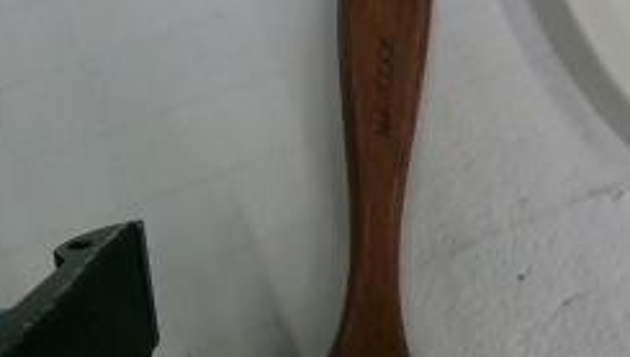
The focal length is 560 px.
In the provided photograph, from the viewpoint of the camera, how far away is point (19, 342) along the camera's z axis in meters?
0.062

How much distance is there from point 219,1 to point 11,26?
0.172 ft

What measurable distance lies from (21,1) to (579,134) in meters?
0.148

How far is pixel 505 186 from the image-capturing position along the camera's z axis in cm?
14.4

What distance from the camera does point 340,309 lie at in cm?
13.7

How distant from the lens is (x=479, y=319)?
0.451ft

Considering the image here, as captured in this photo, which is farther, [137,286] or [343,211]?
[343,211]

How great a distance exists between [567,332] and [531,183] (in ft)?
0.130

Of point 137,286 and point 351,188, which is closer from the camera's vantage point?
point 137,286

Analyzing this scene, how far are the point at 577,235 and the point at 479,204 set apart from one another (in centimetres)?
2.7

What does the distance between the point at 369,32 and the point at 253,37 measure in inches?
1.22

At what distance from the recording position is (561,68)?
150mm

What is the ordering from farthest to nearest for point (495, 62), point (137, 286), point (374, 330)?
1. point (495, 62)
2. point (374, 330)
3. point (137, 286)

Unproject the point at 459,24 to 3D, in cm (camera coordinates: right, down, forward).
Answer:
(3.9, -4.1, 15.1)

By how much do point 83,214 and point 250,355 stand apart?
0.176 ft

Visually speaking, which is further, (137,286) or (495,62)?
(495,62)

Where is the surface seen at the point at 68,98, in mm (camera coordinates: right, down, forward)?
(-61, -20, 144)

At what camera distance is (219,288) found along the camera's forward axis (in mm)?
137

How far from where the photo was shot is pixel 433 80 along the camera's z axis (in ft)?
0.486

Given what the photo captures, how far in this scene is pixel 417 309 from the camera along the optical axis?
0.451ft

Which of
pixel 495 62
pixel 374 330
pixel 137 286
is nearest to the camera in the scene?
pixel 137 286

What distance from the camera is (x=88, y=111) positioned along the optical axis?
14.4 cm

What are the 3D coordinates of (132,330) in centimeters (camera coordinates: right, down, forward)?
(-2.9, 2.4, 8.9)
